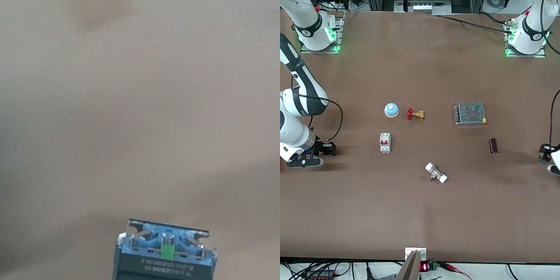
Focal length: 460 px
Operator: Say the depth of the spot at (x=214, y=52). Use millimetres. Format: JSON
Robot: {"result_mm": 206}
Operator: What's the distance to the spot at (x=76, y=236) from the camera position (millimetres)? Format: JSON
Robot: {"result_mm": 227}
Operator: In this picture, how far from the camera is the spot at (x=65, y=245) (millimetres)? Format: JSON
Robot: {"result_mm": 228}
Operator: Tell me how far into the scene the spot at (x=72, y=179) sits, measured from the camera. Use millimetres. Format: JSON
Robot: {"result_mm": 220}
